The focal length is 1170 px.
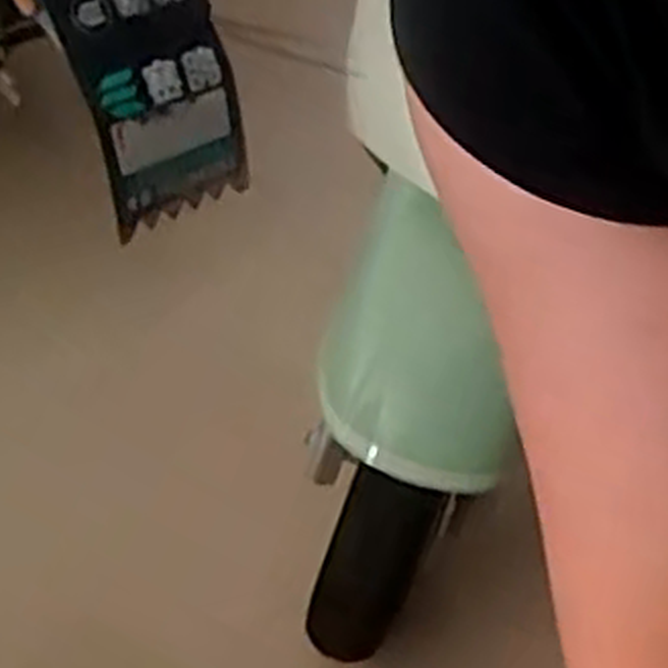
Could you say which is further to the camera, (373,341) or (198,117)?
(198,117)

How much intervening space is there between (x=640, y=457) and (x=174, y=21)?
1277 millimetres

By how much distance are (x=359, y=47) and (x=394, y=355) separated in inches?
11.08

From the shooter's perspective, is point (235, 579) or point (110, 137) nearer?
point (110, 137)

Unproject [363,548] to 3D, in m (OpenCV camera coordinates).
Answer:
(0.026, 0.187, 1.015)

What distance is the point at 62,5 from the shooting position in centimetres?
141.8

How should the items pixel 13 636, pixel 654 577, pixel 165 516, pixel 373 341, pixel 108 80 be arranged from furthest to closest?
pixel 165 516 → pixel 13 636 → pixel 108 80 → pixel 373 341 → pixel 654 577

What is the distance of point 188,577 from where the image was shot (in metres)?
1.936

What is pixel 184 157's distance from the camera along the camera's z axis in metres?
1.496

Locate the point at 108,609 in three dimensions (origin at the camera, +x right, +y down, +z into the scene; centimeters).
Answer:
(-34.2, 42.0, 178.7)

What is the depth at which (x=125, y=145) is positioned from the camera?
1.441 meters

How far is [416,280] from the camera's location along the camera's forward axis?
992 millimetres

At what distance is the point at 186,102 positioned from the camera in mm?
1499

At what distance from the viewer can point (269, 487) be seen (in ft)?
6.917

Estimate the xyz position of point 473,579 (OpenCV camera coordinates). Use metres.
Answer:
(0.136, 0.239, 1.129)

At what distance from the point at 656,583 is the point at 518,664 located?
83.8 centimetres

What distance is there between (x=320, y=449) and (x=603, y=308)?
0.896m

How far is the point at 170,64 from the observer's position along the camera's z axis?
1483 millimetres

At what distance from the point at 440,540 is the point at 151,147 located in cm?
63.7

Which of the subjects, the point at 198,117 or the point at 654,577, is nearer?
the point at 654,577

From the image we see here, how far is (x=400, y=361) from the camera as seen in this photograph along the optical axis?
985mm

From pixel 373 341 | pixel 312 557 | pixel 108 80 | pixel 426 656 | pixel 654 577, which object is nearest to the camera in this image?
pixel 654 577

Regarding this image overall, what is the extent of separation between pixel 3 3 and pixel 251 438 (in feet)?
2.773
